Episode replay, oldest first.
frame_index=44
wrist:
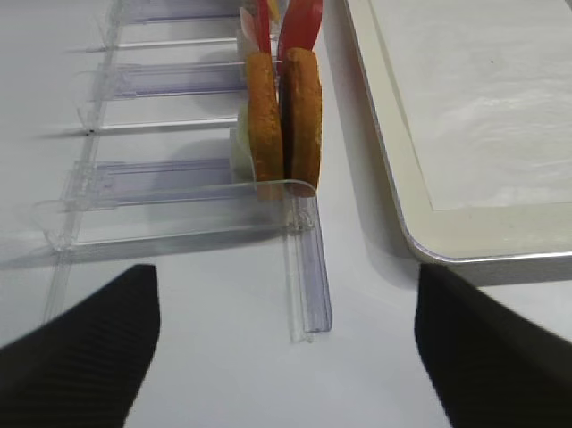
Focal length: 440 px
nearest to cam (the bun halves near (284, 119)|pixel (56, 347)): pixel (56, 347)
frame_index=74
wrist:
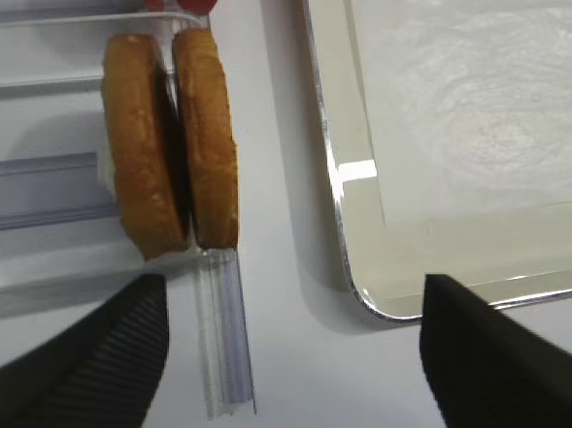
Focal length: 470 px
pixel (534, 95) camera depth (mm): 296
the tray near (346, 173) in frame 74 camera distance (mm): 275
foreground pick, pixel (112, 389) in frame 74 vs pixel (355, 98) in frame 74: pixel (112, 389) in frame 74
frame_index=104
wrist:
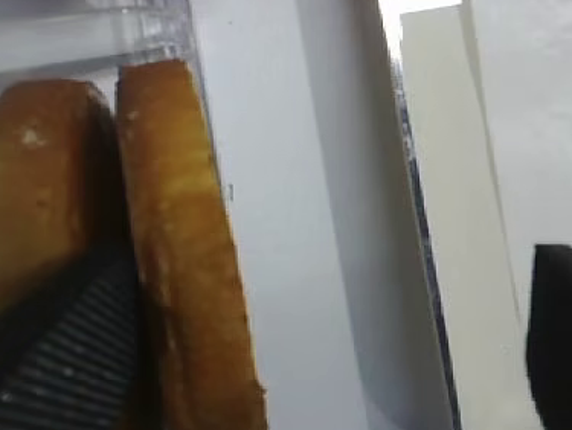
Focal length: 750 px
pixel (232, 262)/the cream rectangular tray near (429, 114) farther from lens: cream rectangular tray near (429, 114)
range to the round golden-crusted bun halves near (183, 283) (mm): 127
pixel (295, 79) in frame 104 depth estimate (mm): 229
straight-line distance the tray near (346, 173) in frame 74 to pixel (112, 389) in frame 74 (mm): 204
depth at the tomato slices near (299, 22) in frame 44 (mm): 348
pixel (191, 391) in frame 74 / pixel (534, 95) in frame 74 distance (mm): 268
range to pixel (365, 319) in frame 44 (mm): 279
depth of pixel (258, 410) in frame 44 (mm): 250
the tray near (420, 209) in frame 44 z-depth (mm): 321
